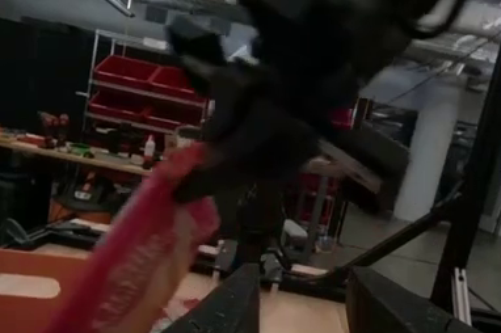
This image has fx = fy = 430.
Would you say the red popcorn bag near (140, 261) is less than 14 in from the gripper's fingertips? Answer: Yes
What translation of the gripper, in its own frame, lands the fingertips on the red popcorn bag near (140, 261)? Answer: 3.3 in to the left, then 2.1 in down, then 4.7 in forward
